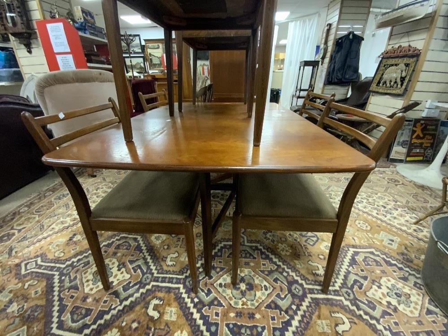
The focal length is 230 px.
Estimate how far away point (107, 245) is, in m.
1.025
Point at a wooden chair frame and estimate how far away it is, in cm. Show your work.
Pixel: (344, 201)
Endpoints: (234, 284), (398, 114)
Size in pixels = √((398 - 234)² + (284 - 114)²) = 236 px
Real size ≈ 73.7 cm
Distance = focal length × real size / size in pixels = 230 × 73.7 / 236 = 71.8 cm
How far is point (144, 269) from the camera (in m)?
0.909
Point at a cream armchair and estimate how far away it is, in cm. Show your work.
Pixel: (75, 96)
Endpoints: (39, 102), (116, 91)
Size in pixels = √((116 - 39)² + (102 - 91)²) = 78 px
Real size ≈ 48.4 cm
Distance = focal length × real size / size in pixels = 230 × 48.4 / 78 = 142.7 cm
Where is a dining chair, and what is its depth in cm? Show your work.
Pixel: (305, 195)
Endpoints: (233, 251), (403, 117)
Size in pixels = √((403 - 233)² + (251 - 117)²) = 216 px
Real size ≈ 69.2 cm
Distance = focal length × real size / size in pixels = 230 × 69.2 / 216 = 73.7 cm
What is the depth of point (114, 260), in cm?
94.7
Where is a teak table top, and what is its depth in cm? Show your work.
Pixel: (213, 143)
Endpoints: (47, 154), (374, 163)
Size in pixels = √((374 - 47)² + (163 - 154)²) = 327 px
Real size ≈ 92.0 cm
Distance = focal length × real size / size in pixels = 230 × 92.0 / 327 = 64.7 cm
